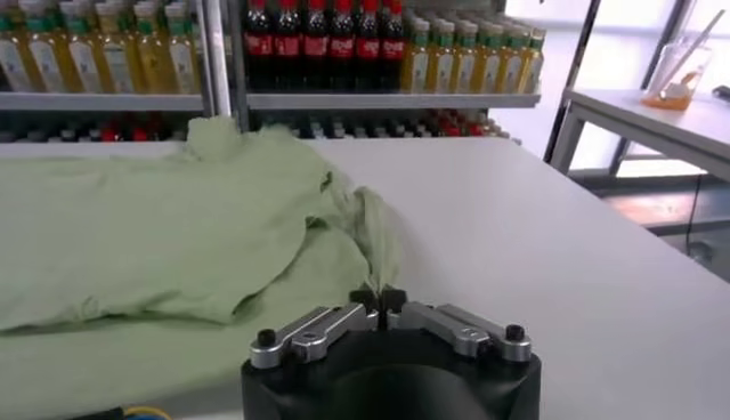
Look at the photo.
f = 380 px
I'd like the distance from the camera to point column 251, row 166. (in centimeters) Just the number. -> 45.0
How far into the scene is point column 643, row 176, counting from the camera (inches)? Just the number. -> 91.8
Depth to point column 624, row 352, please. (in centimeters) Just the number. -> 25.7
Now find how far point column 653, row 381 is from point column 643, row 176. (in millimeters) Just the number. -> 2612
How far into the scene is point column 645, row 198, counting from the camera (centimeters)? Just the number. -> 222.6
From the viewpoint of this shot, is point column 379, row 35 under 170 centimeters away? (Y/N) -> Y
